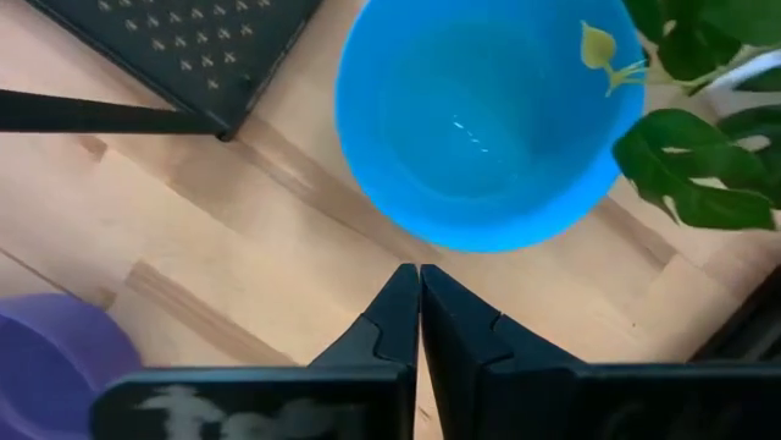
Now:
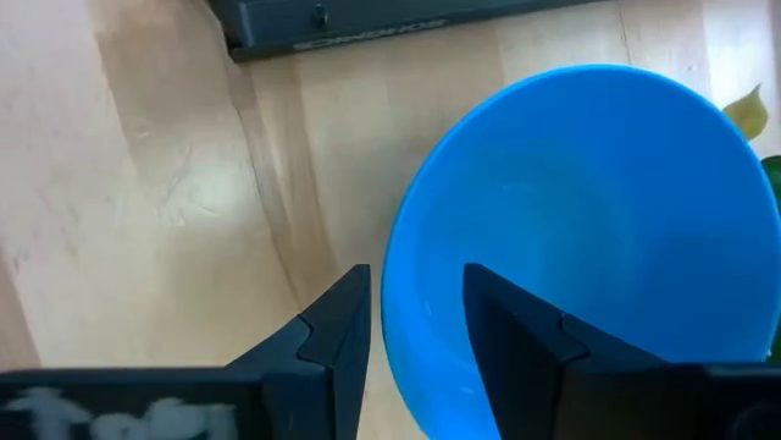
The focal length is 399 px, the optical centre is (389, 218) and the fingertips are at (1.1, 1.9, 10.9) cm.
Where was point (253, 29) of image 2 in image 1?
[224, 119]
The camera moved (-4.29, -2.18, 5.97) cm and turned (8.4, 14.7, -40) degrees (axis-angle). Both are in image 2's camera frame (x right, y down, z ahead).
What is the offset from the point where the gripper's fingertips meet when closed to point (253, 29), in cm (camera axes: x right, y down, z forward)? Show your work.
In image 1: (224, 119)
Lens distortion: small
With the camera's turn undone = (224, 119) rotated by (-8.4, -14.7, 40) degrees = (204, 43)
Disparity in x = 204 - 253 = -49 px
Pixels from centre = 204 - 389 = -185 px
Depth = (focal length * move right - pixels from centre * move ahead) / disparity = (399 * (-4.29) - (-185) * 5.97) / (-49) = (-1711.71 - (-1104.45)) / (-49) = -607.26 / (-49) = 12.4 cm
Right of the camera = (x - centre x) * depth / focal length = (253 - 389) * 12.4 / 399 = -4.2 cm
Down from the camera = (y - centre y) * depth / focal length = (29 - 218) * 12.4 / 399 = -5.9 cm
Offset = (right, down, depth) - fingertips = (-4.2, -5.9, 12.4) - (1.1, 1.9, 10.9) = (-5.3, -7.8, 1.5) cm
Would the fingertips close on that exact spot? no
